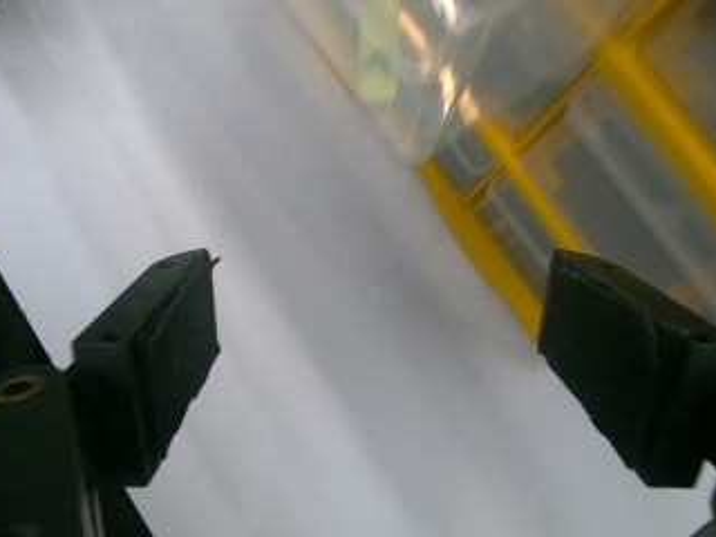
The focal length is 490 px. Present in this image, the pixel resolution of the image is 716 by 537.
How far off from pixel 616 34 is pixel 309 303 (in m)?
0.25

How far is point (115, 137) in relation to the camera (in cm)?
37.4

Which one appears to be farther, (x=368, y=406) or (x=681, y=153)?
(x=368, y=406)

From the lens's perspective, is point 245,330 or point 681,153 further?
point 245,330

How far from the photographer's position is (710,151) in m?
0.18

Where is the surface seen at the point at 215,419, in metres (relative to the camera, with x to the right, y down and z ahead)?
(-0.103, 0.109, 0.347)

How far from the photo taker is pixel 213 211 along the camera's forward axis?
37.2 centimetres

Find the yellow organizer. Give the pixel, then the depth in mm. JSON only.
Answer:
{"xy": [582, 144], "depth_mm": 224}

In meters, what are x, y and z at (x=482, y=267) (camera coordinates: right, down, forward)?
(0.092, -0.001, 0.368)

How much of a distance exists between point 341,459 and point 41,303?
24.9 centimetres

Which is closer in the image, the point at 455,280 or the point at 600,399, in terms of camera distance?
the point at 600,399

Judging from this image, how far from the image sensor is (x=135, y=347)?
6.8 centimetres

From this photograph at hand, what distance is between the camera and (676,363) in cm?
7.1

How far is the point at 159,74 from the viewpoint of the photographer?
0.39m

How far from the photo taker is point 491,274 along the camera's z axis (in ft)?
1.18

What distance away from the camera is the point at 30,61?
377mm

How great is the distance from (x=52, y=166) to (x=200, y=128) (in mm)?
117
